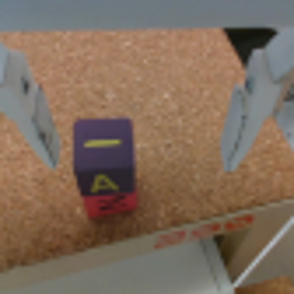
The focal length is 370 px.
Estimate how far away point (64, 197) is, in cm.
26.4
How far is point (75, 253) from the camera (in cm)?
24.4
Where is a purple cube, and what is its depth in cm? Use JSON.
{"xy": [106, 162], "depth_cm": 20.1}
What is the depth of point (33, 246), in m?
0.245
